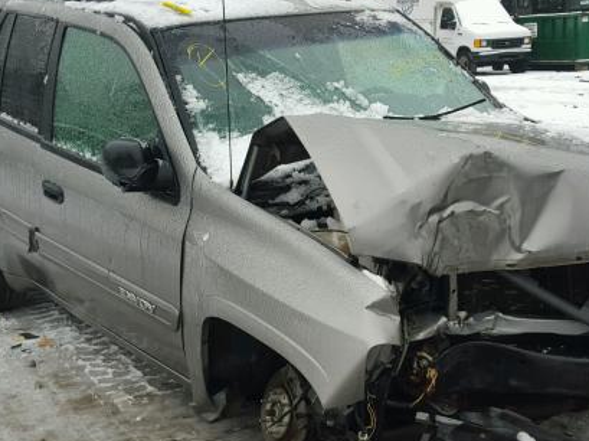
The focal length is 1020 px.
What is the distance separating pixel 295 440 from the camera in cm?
388

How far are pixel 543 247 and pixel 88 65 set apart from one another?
246cm

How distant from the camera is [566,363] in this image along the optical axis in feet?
11.3

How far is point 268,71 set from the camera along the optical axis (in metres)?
4.58

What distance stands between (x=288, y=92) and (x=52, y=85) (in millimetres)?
1275

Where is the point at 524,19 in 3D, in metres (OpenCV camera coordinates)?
(5.84, -5.09, 25.57)

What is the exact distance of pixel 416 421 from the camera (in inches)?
139

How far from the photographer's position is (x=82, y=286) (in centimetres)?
485

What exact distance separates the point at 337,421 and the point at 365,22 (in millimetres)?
2332

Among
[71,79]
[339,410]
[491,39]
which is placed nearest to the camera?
[339,410]

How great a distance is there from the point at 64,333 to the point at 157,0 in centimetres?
203

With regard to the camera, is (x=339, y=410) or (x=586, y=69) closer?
(x=339, y=410)

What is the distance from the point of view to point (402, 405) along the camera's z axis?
11.6 ft

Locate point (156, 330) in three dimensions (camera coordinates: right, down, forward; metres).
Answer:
(-0.58, 0.47, 4.33)

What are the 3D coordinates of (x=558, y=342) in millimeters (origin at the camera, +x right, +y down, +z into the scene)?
(943, 436, 3583)

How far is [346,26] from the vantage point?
5.02m

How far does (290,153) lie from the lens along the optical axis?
404 cm

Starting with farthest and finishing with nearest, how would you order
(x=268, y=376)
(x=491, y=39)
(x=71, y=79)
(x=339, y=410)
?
(x=491, y=39) > (x=71, y=79) > (x=268, y=376) > (x=339, y=410)

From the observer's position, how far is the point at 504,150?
3.67 meters

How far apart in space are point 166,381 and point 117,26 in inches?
67.3

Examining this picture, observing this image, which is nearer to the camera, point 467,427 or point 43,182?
point 467,427

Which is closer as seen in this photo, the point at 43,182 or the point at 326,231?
the point at 326,231

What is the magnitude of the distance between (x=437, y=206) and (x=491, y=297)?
0.42m
